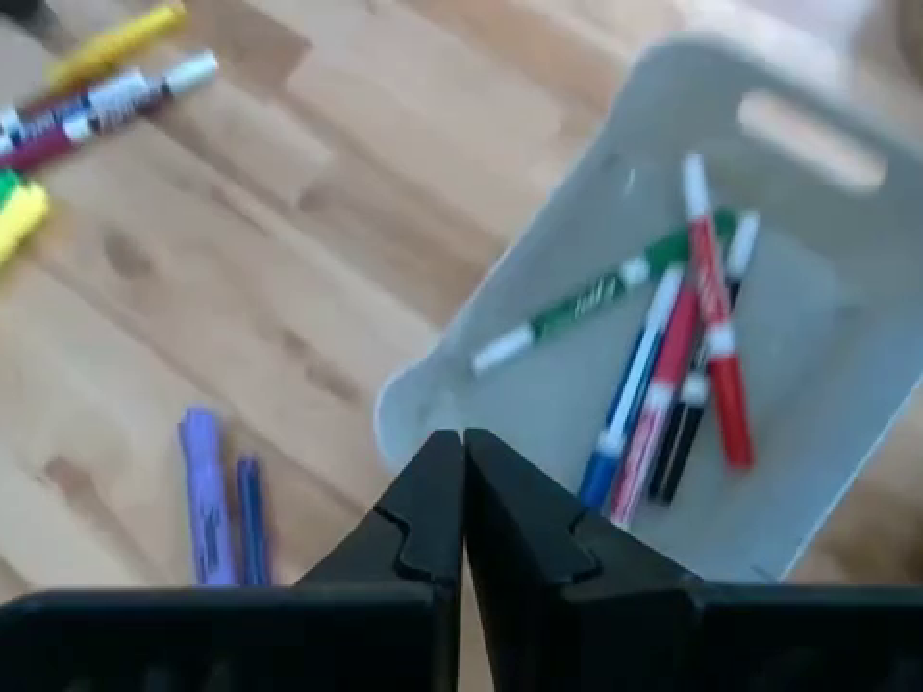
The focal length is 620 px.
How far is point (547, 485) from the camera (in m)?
0.081
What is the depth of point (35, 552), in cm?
30.7
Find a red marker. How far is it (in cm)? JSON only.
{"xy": [706, 250], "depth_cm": 27.3}
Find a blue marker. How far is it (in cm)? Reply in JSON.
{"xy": [623, 406], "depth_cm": 27.1}
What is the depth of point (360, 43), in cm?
33.3
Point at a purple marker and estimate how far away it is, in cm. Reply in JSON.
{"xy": [197, 429], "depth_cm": 29.3}
